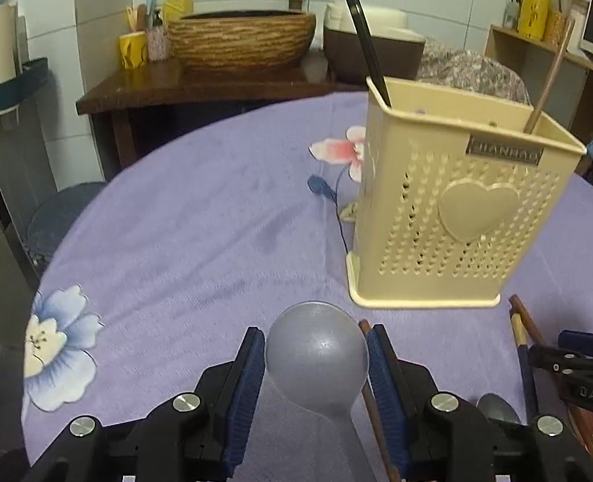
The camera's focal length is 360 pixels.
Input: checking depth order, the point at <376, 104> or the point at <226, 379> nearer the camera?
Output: the point at <226, 379>
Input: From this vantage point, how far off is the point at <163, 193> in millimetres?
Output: roughly 371 mm
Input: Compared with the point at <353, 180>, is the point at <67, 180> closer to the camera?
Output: no
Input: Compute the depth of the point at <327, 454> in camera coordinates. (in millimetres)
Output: roughly 182 mm
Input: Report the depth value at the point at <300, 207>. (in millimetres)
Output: roughly 359 mm
